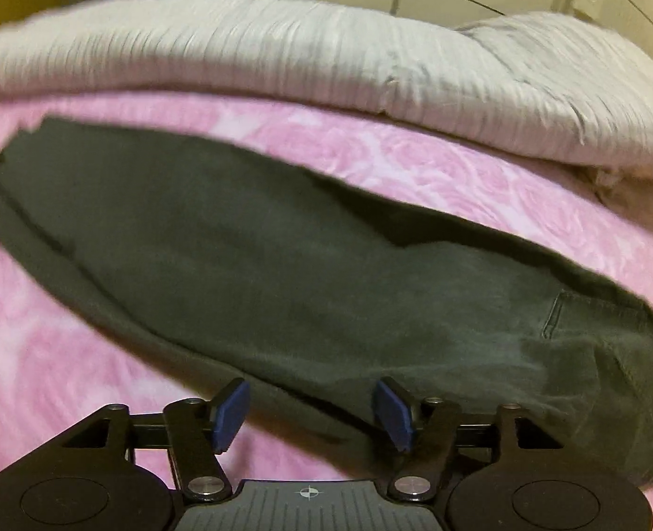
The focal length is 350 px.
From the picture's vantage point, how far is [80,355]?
0.550 feet

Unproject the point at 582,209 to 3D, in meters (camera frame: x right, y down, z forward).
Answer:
(0.439, -0.106, 0.473)

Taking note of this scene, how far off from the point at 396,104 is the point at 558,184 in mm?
317

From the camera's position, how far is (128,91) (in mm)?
418

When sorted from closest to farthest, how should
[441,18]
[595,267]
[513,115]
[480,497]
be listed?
[480,497] → [595,267] → [513,115] → [441,18]

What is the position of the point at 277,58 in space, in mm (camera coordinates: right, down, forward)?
(-62, -294, 425)

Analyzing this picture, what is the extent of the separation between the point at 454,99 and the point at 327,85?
0.191 meters

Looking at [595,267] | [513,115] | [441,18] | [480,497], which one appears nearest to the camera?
[480,497]

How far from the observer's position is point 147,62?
40.6cm

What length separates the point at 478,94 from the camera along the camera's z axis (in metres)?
0.455

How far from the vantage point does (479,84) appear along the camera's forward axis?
1.484ft

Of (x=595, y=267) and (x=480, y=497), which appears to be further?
(x=595, y=267)

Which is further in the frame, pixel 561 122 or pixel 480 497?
pixel 561 122

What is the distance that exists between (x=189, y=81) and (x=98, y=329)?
41.3 cm

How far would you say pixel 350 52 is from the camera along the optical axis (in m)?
0.437

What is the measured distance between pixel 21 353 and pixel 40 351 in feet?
0.055

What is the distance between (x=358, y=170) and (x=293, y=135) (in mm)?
90

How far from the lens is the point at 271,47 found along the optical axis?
0.422 metres

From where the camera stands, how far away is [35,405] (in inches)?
5.44

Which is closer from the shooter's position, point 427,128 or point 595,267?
point 595,267

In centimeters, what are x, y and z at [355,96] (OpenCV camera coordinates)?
(4.4, -24.2, 45.6)

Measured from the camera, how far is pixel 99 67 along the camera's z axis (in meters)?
0.400

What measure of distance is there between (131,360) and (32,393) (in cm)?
7.7
